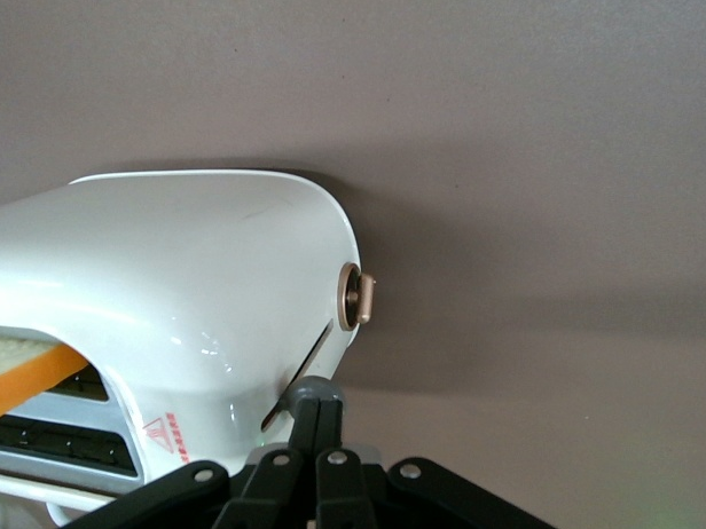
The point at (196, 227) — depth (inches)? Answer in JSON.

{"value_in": 7.4}

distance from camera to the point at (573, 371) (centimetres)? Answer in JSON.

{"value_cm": 28.1}

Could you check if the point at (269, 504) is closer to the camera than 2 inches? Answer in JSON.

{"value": false}

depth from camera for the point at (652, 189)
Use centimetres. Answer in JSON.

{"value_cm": 22.9}

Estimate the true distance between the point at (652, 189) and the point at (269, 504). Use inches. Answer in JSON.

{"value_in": 9.4}

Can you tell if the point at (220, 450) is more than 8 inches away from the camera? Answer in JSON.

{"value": false}

